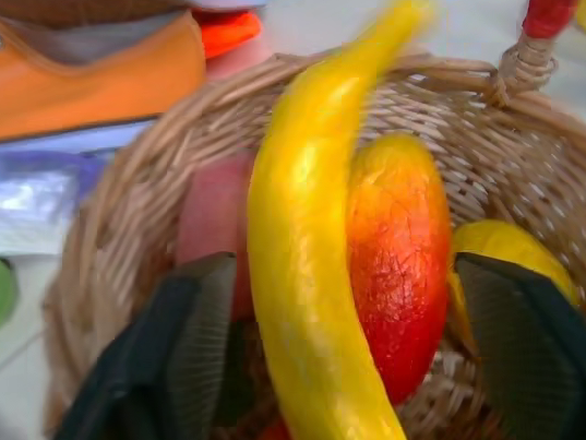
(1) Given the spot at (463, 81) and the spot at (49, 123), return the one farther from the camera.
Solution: The spot at (49, 123).
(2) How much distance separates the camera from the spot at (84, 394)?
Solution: Approximately 6.2 centimetres.
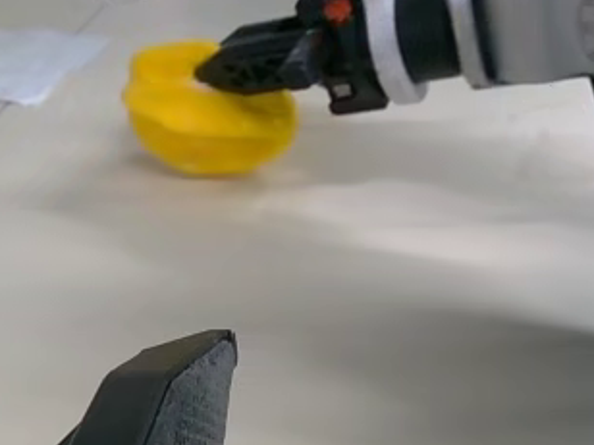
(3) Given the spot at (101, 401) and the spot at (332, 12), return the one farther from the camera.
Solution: The spot at (332, 12).
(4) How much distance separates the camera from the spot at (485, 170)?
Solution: Approximately 44.9 centimetres.
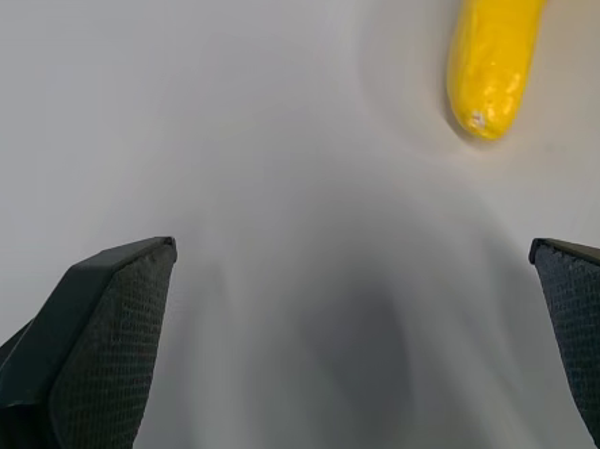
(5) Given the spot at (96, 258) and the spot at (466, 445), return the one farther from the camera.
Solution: The spot at (466, 445).
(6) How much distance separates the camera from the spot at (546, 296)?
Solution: Approximately 9.7 centimetres.
